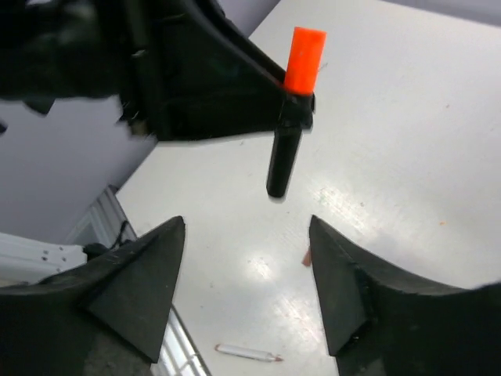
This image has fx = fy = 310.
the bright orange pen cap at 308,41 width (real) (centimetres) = 1.5
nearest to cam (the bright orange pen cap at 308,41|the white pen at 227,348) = bright orange pen cap
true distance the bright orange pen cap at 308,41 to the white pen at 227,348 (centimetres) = 47.5
